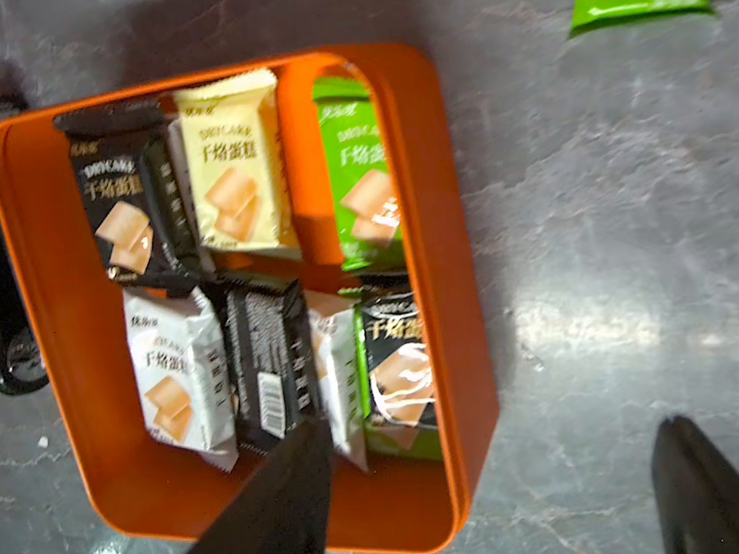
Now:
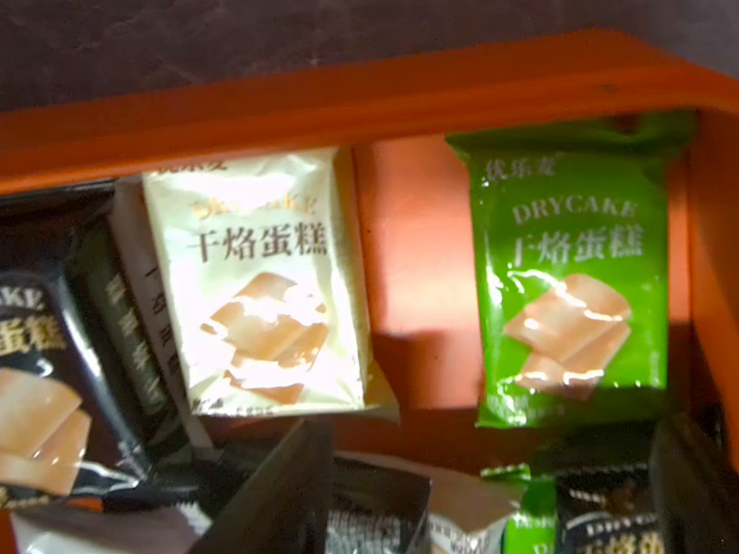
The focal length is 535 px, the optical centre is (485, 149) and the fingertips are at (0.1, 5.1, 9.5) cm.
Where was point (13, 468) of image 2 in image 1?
[122, 257]
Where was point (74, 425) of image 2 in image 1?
[146, 234]
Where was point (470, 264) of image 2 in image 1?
[325, 168]
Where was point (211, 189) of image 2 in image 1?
[207, 123]
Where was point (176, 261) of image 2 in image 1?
[194, 161]
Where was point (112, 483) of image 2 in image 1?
[162, 269]
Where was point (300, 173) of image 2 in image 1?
[244, 114]
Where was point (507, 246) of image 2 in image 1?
[337, 154]
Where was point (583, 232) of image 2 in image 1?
[373, 146]
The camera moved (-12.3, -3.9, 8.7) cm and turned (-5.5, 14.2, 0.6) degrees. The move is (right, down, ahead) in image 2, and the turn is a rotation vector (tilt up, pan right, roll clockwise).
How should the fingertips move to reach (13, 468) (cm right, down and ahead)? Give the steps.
Same point in image 1: (122, 257)
Lens distortion: small
Without the rotation = (122, 257) rotated by (5.5, -14.2, -0.6) degrees = (-106, 229)
Disparity in y = 229 - 468 = -239 px
Pixels from centre = 229 - 149 = 80 px
Depth = (focal length × move down - pixels from centre × move ahead) / disparity = (535 × (-3.9) - 80 × 8.7) / (-239) = (-2086.5 - 696) / (-239) = -2782.5 / (-239) = 11.6 cm
Right of the camera ≈ -10.3 cm
Down from the camera ≈ 6.4 cm
From the fingertips = (right, down, depth) - fingertips = (-10.3, 6.4, 11.6) - (0.1, 5.1, 9.5) = (-10.4, 1.3, 2.1) cm
Between the fingers? no
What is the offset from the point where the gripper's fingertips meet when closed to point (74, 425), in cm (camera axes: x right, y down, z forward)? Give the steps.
Same point in image 1: (146, 234)
Lens distortion: small
Without the rotation = (146, 234) rotated by (5.5, -14.2, -0.6) degrees = (-72, 200)
Disparity in y = 200 - 425 = -225 px
Pixels from centre = 200 - 149 = 51 px
Depth = (focal length × move down - pixels from centre × move ahead) / disparity = (535 × (-3.9) - 51 × 8.7) / (-225) = (-2086.5 - 443.7) / (-225) = -2530.2 / (-225) = 11.2 cm
Right of the camera ≈ -8.6 cm
Down from the camera ≈ 5.4 cm
From the fingertips = (right, down, depth) - fingertips = (-8.6, 5.4, 11.2) - (0.1, 5.1, 9.5) = (-8.7, 0.3, 1.7) cm
Between the fingers? no
